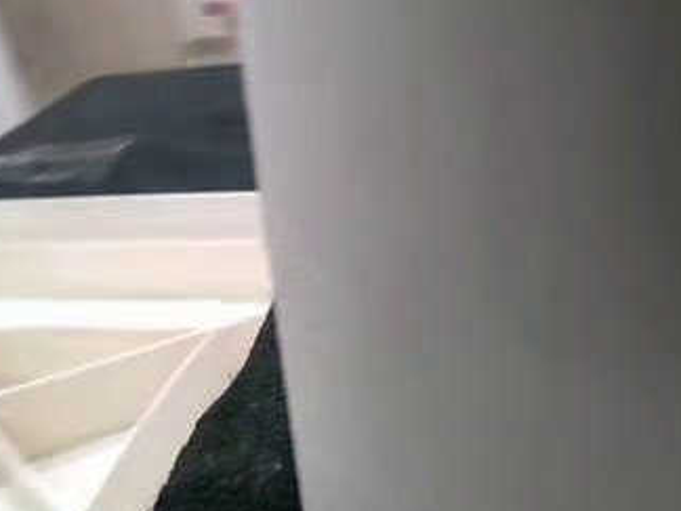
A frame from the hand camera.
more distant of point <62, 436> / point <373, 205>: Point <62, 436>
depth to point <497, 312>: 5.0 cm
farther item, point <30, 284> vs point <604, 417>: Point <30, 284>
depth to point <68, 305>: 41.0 cm
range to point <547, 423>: 5.2 cm
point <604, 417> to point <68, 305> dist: 38.6 cm
